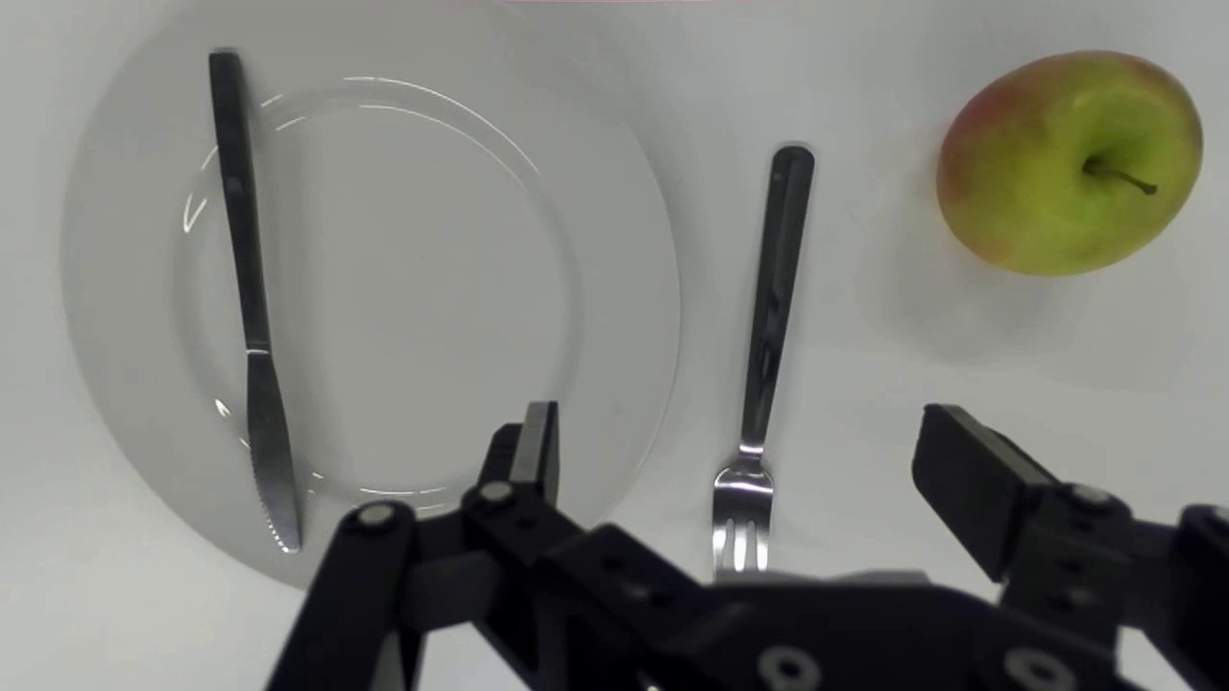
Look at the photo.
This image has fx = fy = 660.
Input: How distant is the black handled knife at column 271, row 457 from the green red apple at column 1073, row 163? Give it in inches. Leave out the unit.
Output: 12.0
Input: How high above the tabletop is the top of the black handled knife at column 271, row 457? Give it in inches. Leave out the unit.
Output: 1.0
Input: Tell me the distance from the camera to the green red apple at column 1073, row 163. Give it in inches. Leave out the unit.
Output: 7.3
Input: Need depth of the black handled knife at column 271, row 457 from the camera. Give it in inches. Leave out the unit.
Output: 10.9
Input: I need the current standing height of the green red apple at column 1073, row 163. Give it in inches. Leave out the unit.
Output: 2.7
